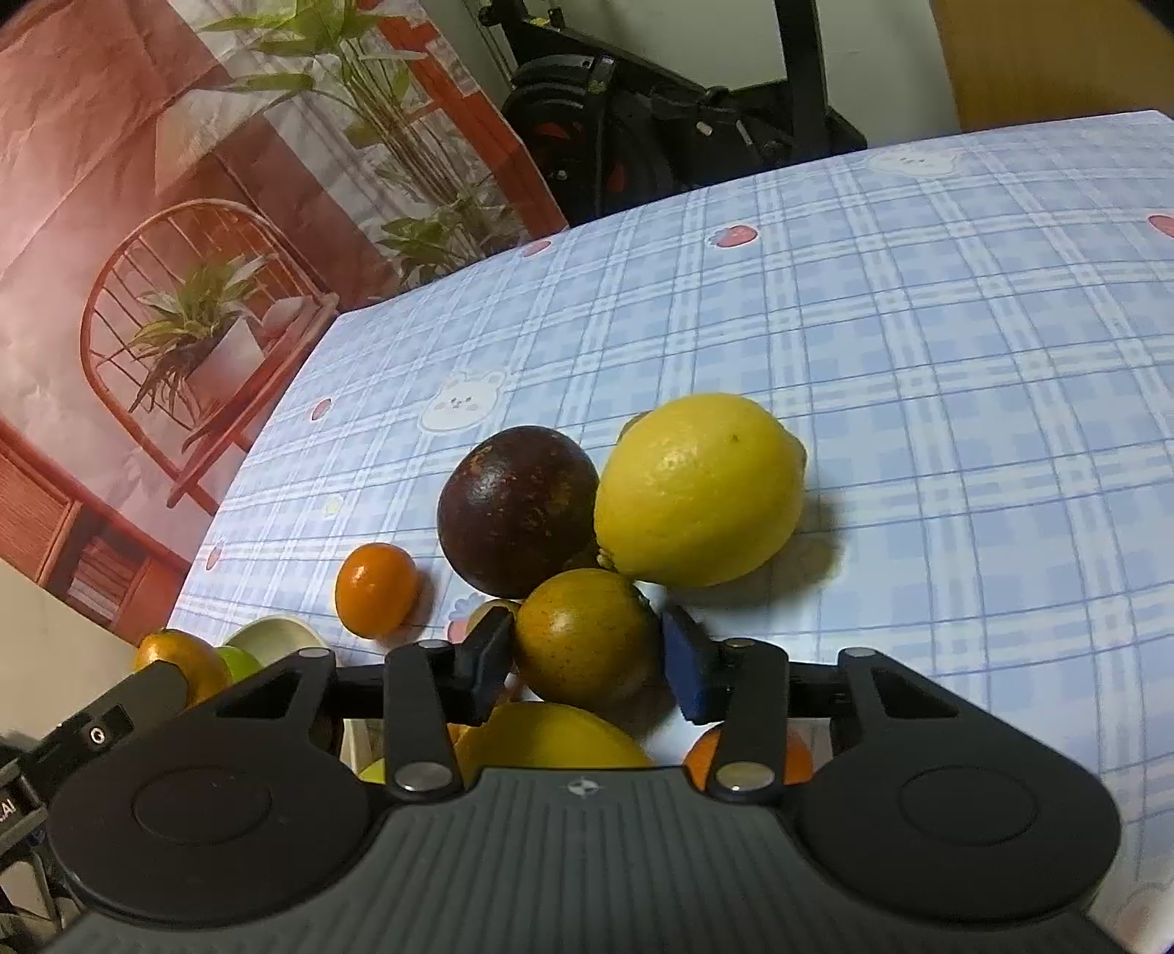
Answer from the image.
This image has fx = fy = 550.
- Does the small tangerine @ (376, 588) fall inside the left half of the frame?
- Yes.
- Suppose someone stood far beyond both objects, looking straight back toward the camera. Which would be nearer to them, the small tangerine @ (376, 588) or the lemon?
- The small tangerine.
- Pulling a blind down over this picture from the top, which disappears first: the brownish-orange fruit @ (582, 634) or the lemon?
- The lemon.
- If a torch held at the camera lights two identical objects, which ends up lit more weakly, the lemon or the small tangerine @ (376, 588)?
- The small tangerine.
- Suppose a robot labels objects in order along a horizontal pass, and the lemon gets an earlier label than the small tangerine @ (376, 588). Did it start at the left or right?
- Right.
